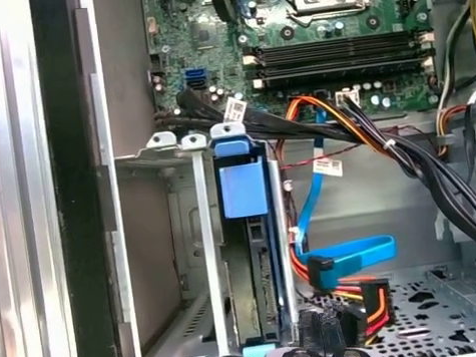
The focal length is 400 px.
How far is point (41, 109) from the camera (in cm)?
18.2
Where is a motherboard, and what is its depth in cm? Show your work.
Location: (266, 17)
Edge pixels: (146, 22), (430, 22)
Apparent size = 430 - 146 = 284 px
Physical size: about 24.3 cm
Depth = focal length * physical size / apparent size = 400 * 24.3 / 284 = 34.2 cm
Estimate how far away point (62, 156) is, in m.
0.18
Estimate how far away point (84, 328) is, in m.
0.18
